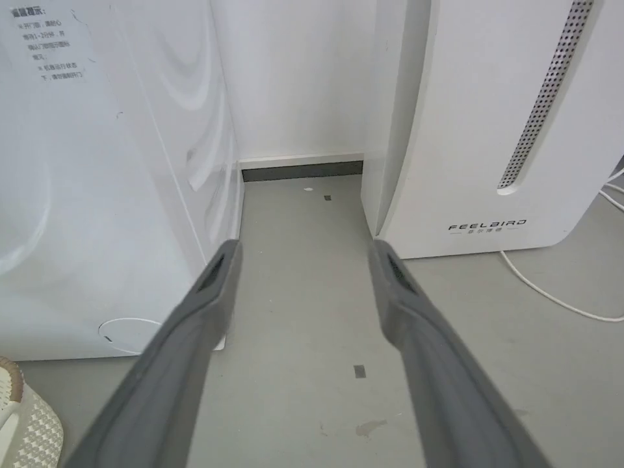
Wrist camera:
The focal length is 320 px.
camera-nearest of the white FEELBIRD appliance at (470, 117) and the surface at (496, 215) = white FEELBIRD appliance at (470, 117)
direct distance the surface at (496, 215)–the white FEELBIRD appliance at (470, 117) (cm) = 22.2
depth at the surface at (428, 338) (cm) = 7.7
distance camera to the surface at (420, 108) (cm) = 42.5
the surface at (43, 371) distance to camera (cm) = 50.4
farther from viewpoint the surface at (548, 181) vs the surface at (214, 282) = surface at (548, 181)
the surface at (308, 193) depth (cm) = 86.3
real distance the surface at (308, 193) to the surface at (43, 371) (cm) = 66.1
